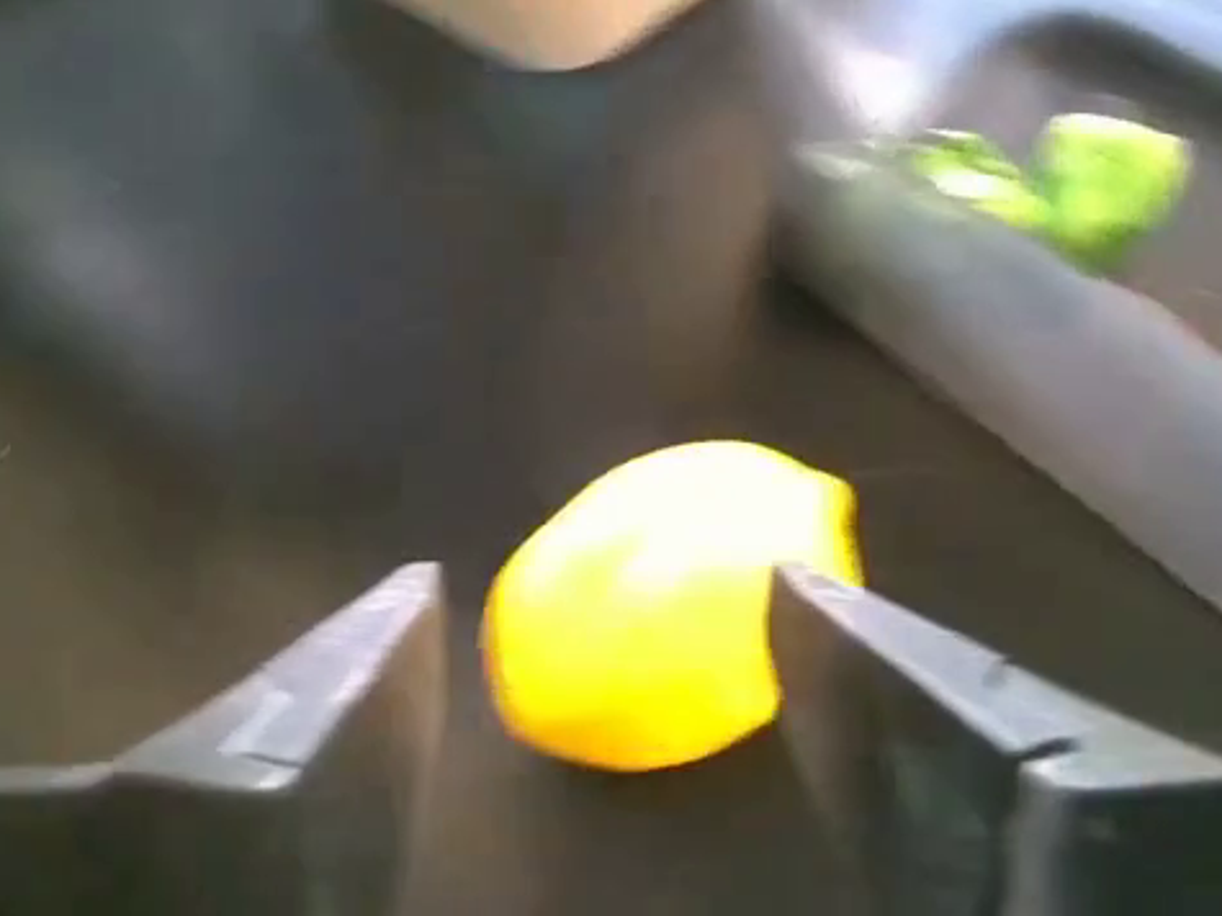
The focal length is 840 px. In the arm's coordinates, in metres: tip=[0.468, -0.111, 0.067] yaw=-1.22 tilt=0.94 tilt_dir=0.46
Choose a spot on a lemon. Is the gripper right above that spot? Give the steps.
Lemon: at (631, 672)
Going straight down, the gripper lands at: (631, 674)
Error right in the image ≈ 0.000 m
Error up in the image ≈ 0.001 m
Image right, in the arm's axes = (cos(yaw), sin(yaw)) = (cos(-1.22), sin(-1.22)) = (0.344, -0.939)
Image up, in the arm's axes = (-sin(yaw), cos(yaw)) = (0.939, 0.344)
Move = error right * image right + error up * image up = 0.000 * (0.344, -0.939) + 0.001 * (0.939, 0.344) = (0.001, 0.000) m
Target = tip + move = (0.468, -0.111) + (0.001, 0.000) = (0.469, -0.111) m
Length of the move = sqrt(0.001^2 + 0.000^2) = 0.001 m
Lined up (within 0.02 m)? 0.001 < 0.02, so yes
